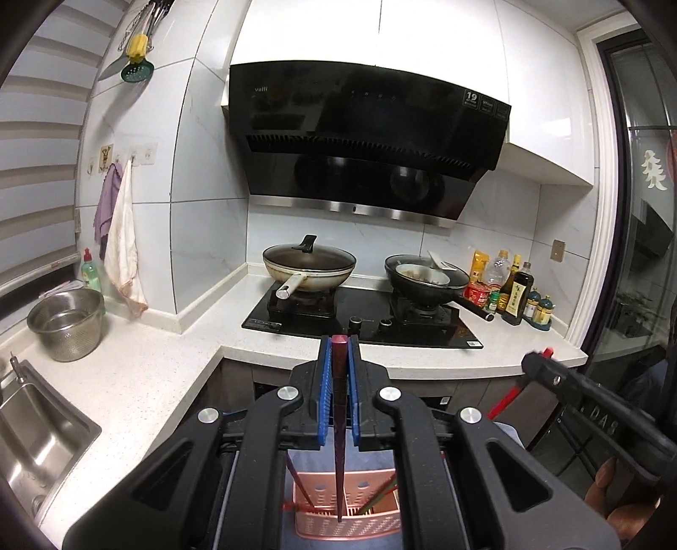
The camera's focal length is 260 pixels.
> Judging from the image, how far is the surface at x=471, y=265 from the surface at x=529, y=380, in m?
1.135 m
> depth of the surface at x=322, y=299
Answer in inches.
36.2 in
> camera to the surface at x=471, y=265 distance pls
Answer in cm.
114.9 cm
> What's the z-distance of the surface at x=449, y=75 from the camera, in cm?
56.7 cm
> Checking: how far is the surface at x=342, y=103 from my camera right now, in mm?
637 mm
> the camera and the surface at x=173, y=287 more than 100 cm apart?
no
